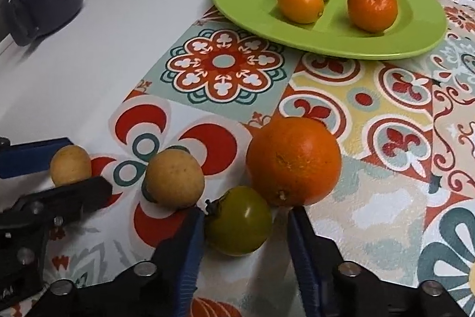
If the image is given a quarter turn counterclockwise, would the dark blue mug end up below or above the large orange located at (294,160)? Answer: below
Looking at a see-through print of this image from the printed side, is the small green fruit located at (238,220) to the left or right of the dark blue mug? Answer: right
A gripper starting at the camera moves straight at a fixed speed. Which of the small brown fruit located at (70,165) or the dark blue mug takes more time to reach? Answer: the dark blue mug
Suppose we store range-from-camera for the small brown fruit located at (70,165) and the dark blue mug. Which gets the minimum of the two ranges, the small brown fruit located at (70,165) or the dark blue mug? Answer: the small brown fruit
